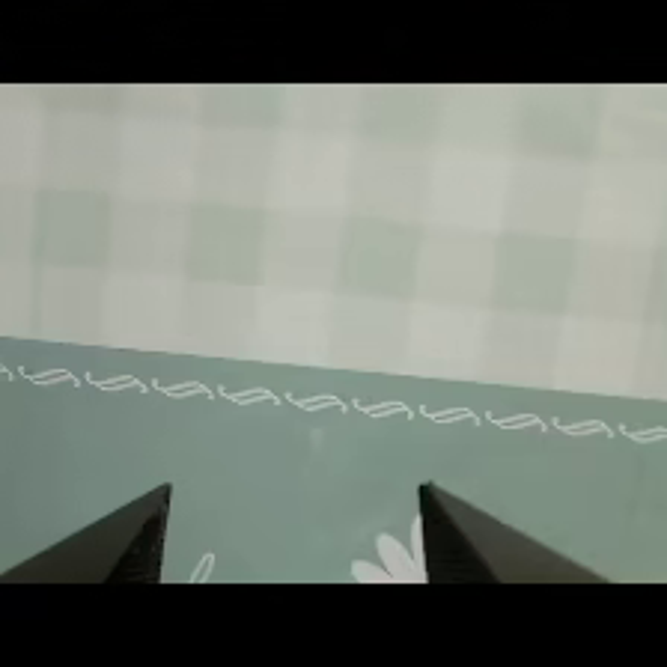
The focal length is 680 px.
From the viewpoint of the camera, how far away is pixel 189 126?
34.7 cm

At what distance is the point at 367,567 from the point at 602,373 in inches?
6.31

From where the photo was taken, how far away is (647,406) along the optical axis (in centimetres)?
35.8

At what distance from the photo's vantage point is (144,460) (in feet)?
1.19

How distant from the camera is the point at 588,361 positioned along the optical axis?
0.36m

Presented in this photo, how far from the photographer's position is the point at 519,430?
1.181 ft

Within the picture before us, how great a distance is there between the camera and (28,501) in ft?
1.19

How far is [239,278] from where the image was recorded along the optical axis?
35.4 centimetres

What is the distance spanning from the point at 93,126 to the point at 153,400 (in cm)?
14.3

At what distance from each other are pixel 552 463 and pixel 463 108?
0.619ft

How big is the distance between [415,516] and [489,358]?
93 millimetres

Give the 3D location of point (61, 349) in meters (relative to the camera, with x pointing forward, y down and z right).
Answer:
(0.358, -0.011, -0.120)

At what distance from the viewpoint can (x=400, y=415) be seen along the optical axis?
0.36m

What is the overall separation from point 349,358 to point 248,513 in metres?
0.10

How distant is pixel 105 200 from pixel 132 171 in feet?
0.07

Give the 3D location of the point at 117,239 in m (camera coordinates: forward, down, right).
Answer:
(0.352, -0.068, -0.089)

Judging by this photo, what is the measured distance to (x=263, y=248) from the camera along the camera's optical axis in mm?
352

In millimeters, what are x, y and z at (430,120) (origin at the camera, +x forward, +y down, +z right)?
(344, -127, 71)
